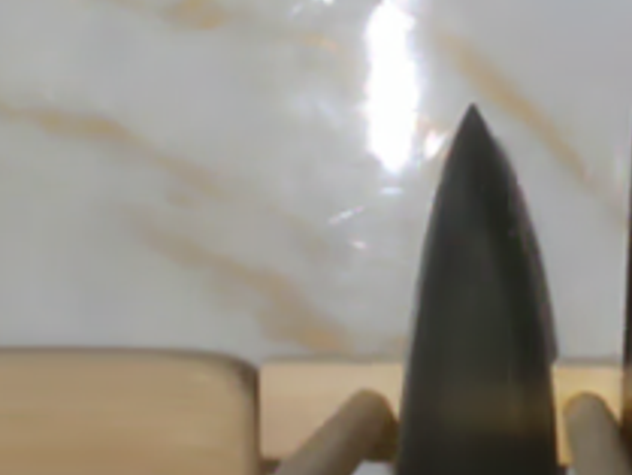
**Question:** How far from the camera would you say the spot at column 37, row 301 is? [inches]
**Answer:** 11.3 in

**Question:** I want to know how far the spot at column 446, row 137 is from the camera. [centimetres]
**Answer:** 27.7 cm

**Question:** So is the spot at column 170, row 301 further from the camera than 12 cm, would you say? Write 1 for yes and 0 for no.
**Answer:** 1

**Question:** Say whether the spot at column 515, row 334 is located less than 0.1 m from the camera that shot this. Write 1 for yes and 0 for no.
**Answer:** 0

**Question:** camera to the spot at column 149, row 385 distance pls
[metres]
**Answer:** 0.265 m

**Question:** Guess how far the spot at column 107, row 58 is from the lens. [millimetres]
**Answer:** 287 mm

